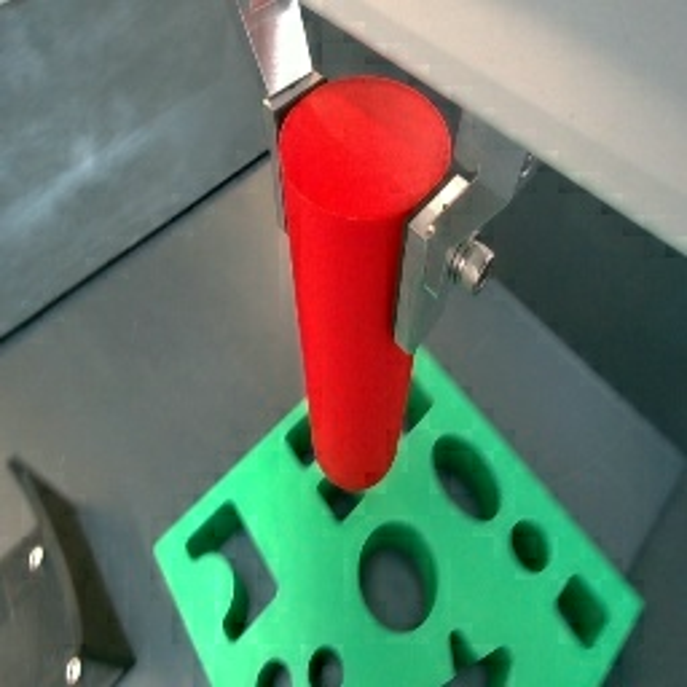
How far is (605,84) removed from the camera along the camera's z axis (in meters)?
0.062

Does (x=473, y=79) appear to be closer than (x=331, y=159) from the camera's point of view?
Yes

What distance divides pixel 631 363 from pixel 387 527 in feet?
0.791

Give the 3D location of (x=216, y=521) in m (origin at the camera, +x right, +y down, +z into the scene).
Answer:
(-0.087, 0.097, 0.302)

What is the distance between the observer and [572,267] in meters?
0.361

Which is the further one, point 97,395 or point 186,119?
point 186,119

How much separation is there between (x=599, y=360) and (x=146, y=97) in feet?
1.677

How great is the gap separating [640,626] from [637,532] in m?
0.063

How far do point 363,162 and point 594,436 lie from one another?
341mm

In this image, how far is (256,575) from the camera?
12.66 inches

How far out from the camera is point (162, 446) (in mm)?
369

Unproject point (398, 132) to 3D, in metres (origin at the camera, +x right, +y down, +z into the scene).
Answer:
(0.019, -0.048, 0.127)

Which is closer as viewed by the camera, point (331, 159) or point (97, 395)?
point (331, 159)

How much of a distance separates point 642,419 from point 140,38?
585mm

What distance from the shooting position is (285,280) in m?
0.445

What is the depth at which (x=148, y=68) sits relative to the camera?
0.466 metres

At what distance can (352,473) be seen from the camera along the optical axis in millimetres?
207

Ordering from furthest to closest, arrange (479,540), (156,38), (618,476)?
(156,38)
(618,476)
(479,540)

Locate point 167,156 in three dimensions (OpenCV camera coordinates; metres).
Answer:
(-0.193, -0.161, 0.478)

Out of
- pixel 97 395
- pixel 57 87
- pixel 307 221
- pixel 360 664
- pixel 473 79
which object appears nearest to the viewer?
pixel 473 79

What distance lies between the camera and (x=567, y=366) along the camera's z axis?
39.3cm

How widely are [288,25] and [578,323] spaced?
1.150 feet

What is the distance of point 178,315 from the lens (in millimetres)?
428
